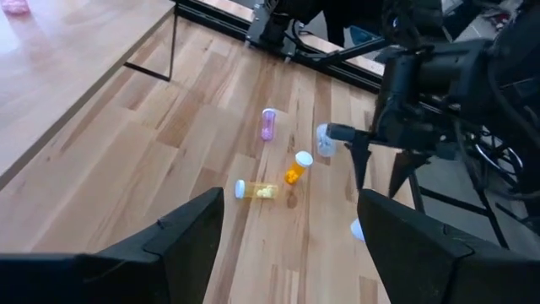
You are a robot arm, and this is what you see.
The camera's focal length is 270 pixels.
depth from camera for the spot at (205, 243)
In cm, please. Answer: I'd say 8.3 centimeters.
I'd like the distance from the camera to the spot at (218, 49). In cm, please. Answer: Close to 63.7 centimeters.
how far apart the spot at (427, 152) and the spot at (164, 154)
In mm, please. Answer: Roughly 383 millimeters.
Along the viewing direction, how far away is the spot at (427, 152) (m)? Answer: The camera is 0.376 meters from the spot at (427, 152).
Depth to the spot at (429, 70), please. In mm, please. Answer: Close to 366 millimeters.
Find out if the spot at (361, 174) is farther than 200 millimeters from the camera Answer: Yes
